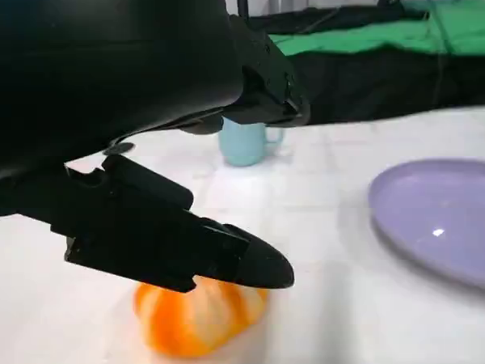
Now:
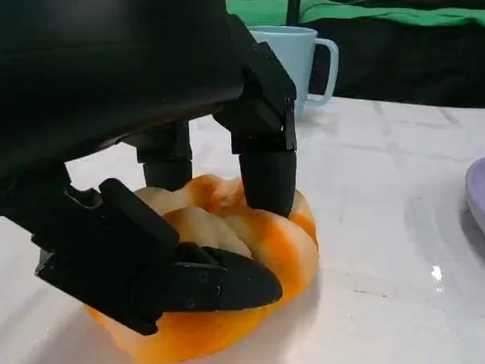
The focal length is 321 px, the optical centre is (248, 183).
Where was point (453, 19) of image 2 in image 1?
[372, 43]
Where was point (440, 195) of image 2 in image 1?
[362, 198]
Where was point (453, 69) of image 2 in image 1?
[382, 81]
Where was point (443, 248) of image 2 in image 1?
[359, 235]
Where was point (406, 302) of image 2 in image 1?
[335, 271]
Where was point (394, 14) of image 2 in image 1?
[327, 47]
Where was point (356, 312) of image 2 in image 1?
[307, 282]
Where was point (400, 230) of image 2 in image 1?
[334, 228]
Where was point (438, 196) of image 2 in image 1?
[360, 199]
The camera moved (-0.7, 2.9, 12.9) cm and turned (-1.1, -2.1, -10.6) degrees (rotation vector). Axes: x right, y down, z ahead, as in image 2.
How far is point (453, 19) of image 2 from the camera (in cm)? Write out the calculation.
In image 1: (372, 43)
Lens distortion: small
Without the rotation = (372, 43) rotated by (1.1, 2.1, 10.6) degrees = (412, 60)
Parallax in x = 412 - 453 = -41 px
Pixels from centre = 412 - 248 = 164 px
Depth = (focal length * move right - pixels from centre * move ahead) / parallax = (321 * (-0.7) - 164 * 12.9) / (-41) = (-224.7 - 2115.6) / (-41) = -2340.3 / (-41) = 57.1 cm
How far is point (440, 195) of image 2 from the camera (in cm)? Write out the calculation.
In image 1: (362, 198)
Lens distortion: small
Without the rotation = (362, 198) rotated by (1.1, 2.1, 10.6) degrees = (371, 214)
Parallax in x = 371 - 440 = -69 px
Pixels from centre = 371 - 248 = 123 px
Depth = (focal length * move right - pixels from centre * move ahead) / parallax = (321 * (-0.7) - 123 * 12.9) / (-69) = (-224.7 - 1586.7) / (-69) = -1811.4 / (-69) = 26.3 cm
